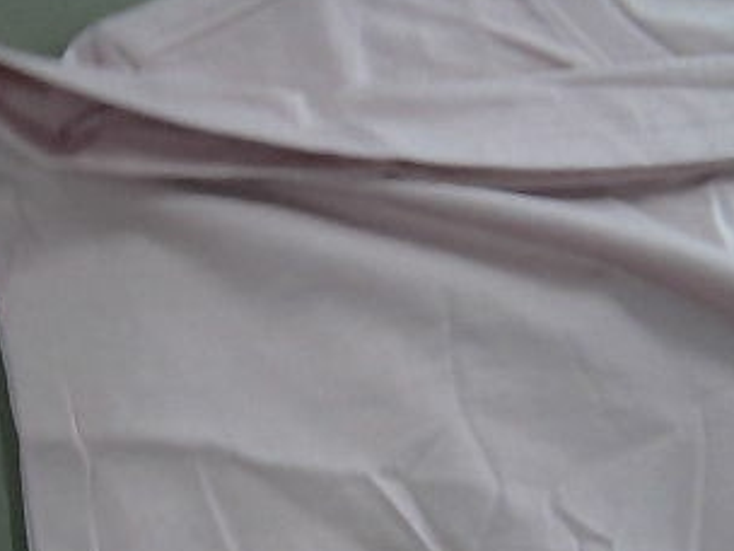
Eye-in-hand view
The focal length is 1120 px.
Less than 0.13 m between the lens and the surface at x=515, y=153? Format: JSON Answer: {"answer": false}
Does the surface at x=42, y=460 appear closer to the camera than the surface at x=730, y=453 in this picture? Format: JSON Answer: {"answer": true}
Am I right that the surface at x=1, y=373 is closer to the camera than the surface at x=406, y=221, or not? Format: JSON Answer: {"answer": true}
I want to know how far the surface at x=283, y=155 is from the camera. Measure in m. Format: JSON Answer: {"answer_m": 0.29}
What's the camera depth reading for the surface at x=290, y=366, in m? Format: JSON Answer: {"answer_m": 0.27}
